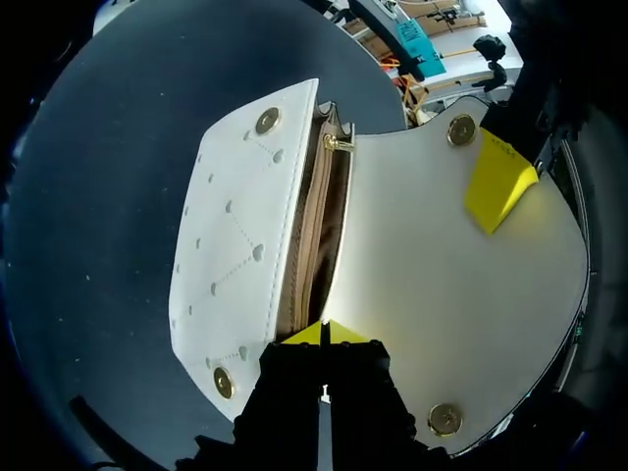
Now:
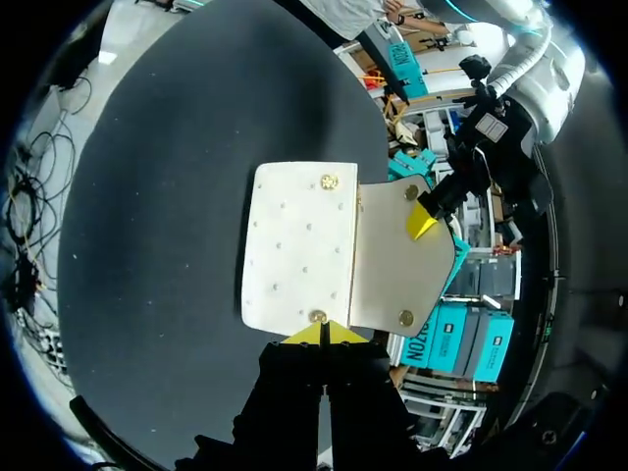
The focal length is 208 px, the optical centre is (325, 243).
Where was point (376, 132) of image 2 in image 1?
[388, 102]
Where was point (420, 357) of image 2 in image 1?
hidden
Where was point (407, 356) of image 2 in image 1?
hidden
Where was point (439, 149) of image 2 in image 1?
hidden
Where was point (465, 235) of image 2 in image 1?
hidden
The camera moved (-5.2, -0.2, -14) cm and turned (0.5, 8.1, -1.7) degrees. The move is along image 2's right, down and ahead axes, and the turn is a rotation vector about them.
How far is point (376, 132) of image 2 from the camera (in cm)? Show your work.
Match in image 1: (388, 102)
Lens distortion: too large to triangulate
Depth by eye ≈ 60.1 cm
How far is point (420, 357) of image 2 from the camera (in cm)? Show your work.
Match in image 1: hidden, so can't triangulate
Depth by eye ≈ 90.8 cm
